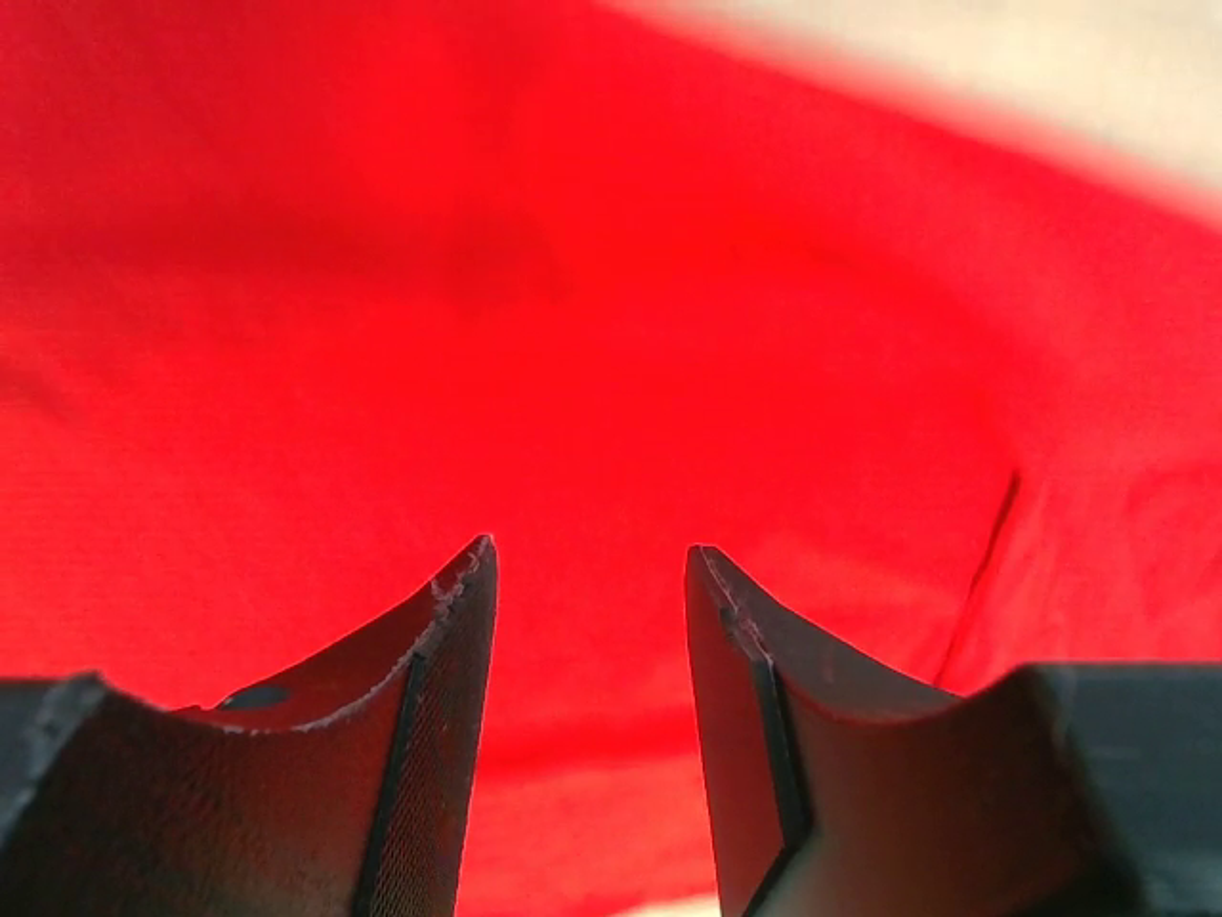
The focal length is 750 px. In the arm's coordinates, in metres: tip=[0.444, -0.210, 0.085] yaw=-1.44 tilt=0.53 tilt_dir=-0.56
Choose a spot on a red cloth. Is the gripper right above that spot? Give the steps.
Red cloth: pixel (375, 285)
Where the gripper would land: (512, 425)
Error right in the picture ≈ -0.031 m
Error up in the picture ≈ 0.041 m
Picture right, in the arm's axes = (cos(yaw), sin(yaw)) = (cos(-1.44), sin(-1.44)) = (0.130, -0.991)
Picture up, in the arm's axes = (-sin(yaw), cos(yaw)) = (0.991, 0.130)
Move = error right × picture right + error up × picture up = -0.031 × (0.130, -0.991) + 0.041 × (0.991, 0.130) = (0.037, 0.036) m
Target = tip + move = (0.444, -0.210) + (0.037, 0.036) = (0.481, -0.174) m
Length of the move = √(0.037² + 0.036²) = 0.052 m
Lined up (within 0.02 m)? 0.052 ≥ 0.02, so no
